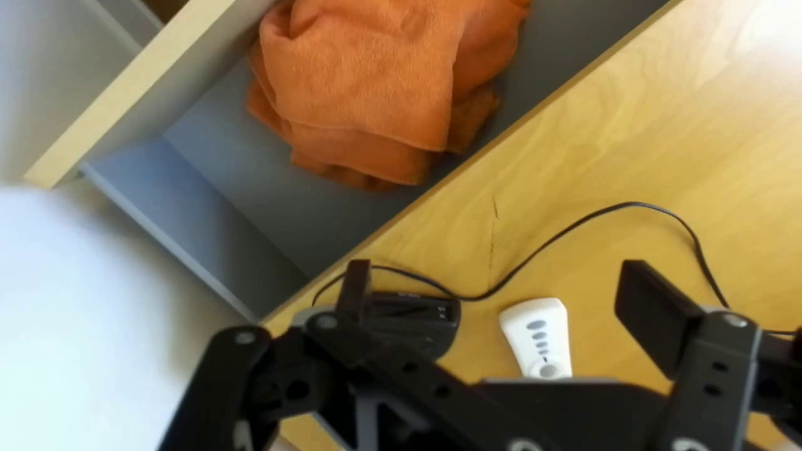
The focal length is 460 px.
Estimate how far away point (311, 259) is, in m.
0.689
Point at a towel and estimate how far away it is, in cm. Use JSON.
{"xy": [370, 81], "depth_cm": 50.2}
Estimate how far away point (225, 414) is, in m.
0.084
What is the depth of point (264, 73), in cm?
56.3
